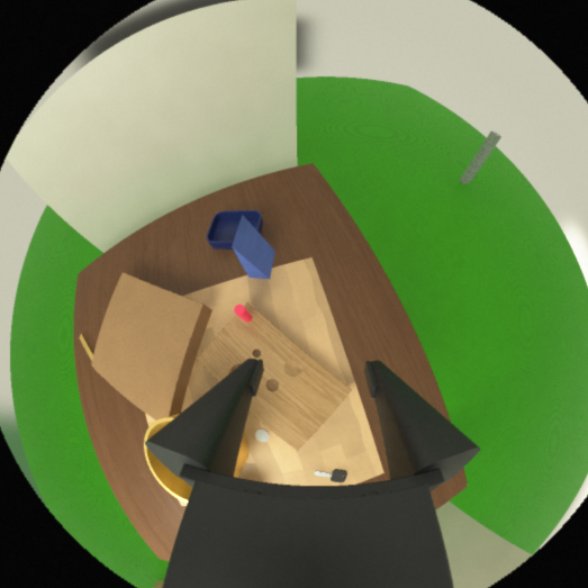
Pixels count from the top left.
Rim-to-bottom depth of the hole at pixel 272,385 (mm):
7 mm
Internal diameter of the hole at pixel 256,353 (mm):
11 mm
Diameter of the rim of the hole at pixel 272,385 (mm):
17 mm
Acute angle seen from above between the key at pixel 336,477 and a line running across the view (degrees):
16 deg
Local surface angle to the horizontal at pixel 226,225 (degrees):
1 deg
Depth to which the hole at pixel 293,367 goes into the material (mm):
3 mm
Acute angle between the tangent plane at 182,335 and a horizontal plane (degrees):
0 deg
